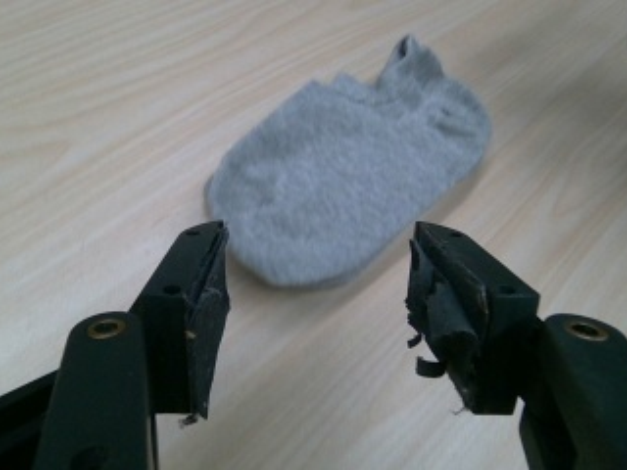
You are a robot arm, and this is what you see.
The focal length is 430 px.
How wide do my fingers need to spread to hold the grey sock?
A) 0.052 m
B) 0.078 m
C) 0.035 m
B
